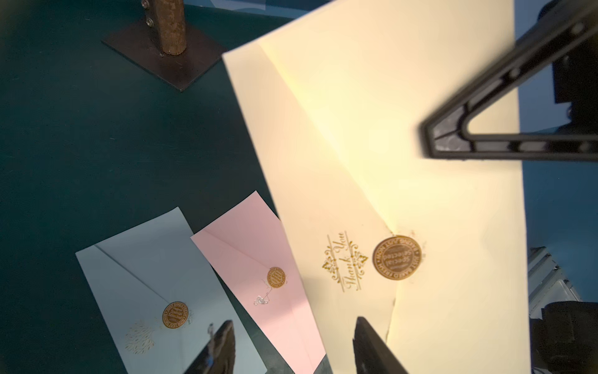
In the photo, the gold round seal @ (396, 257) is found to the right of the gripper.
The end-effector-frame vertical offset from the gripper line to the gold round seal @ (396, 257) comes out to 0.9 cm up.
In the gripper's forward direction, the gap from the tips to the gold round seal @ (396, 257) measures 3.0 cm.
